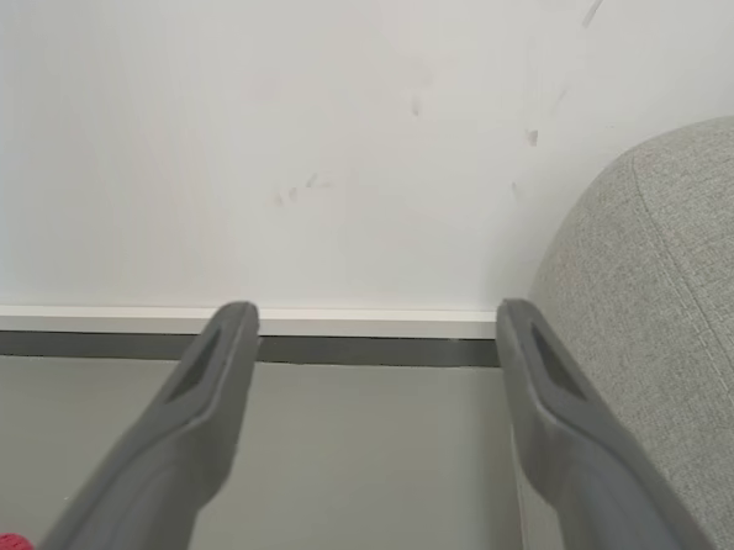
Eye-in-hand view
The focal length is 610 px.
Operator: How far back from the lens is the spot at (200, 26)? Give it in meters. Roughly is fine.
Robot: 0.44
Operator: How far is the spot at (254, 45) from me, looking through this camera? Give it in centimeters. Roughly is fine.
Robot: 45
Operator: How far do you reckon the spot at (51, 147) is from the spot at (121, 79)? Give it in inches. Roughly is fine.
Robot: 4
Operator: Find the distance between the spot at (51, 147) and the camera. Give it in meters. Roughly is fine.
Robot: 0.52
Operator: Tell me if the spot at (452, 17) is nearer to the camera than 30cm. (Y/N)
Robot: N
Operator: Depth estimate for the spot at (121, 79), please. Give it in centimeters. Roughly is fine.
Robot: 47
